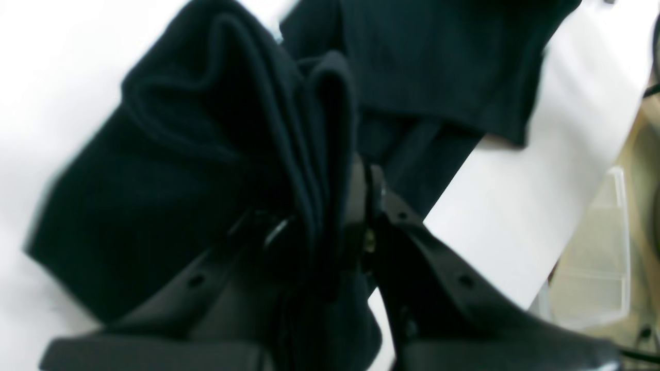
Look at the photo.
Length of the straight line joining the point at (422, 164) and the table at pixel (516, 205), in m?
0.104 m
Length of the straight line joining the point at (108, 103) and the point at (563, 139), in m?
0.350 m
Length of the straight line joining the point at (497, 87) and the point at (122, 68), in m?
0.267 m
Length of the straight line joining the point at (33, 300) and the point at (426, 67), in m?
0.271 m
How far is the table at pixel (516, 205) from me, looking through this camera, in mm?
237 mm
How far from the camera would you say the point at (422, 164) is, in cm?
20.0 cm
